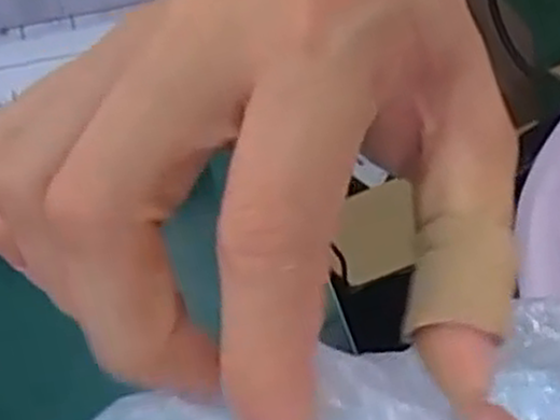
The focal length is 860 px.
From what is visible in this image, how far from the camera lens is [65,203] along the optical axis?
140mm

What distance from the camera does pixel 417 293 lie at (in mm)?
169

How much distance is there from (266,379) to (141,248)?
1.22 inches

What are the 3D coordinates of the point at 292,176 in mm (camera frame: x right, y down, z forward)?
(2, -5, 140)

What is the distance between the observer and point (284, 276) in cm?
13.9

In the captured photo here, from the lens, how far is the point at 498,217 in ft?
0.567

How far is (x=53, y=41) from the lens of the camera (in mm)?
665

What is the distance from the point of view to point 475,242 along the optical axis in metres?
0.168

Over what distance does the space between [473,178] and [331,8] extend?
0.050 metres

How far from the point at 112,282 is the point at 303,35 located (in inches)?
2.06

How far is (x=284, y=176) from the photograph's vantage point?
14.0 cm

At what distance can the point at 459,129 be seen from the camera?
180 mm

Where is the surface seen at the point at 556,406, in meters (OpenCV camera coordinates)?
(0.071, 0.050, 0.217)

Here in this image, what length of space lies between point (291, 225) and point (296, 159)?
11 mm

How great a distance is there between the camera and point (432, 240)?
173mm

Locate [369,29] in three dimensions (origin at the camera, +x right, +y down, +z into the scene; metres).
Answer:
(0.016, -0.031, 0.151)
